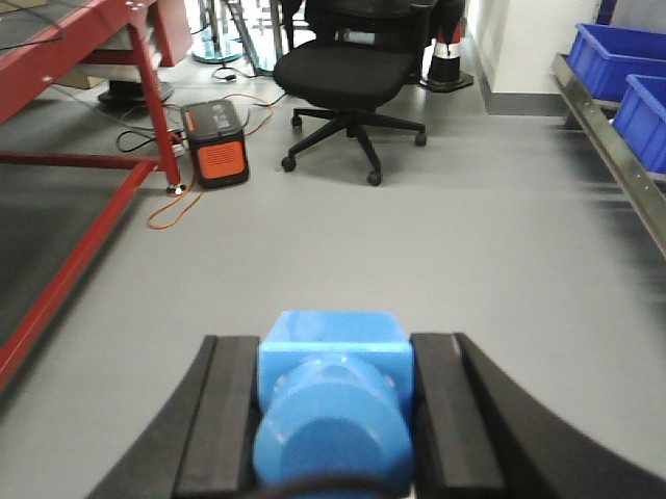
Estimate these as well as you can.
The surface at (264,217) is how far from the surface at (117,226)?
(A) 1.8 metres
(B) 0.5 metres
(C) 1.0 metres
B
Let me know the depth of the surface at (83,142).
(A) 3.9 metres
(B) 2.3 metres
(C) 0.8 metres
(D) 1.4 metres
B
what is distance between the surface at (50,25) and the surface at (83,142)
(A) 0.2 metres
(B) 0.4 metres
(C) 0.7 metres
(D) 1.1 metres
D
please estimate depth for the surface at (185,154)
(A) 3.6 metres
(B) 2.2 metres
B
The surface at (50,25) or the surface at (264,217), farther from camera?
(A) the surface at (264,217)
(B) the surface at (50,25)
A
Depth estimate for the surface at (63,374), please.
(A) 1.4 metres
(B) 0.8 metres
(C) 0.4 metres
A
The surface at (587,190) to the surface at (185,154), how far?
(A) 1.6 metres
(B) 1.1 metres
A
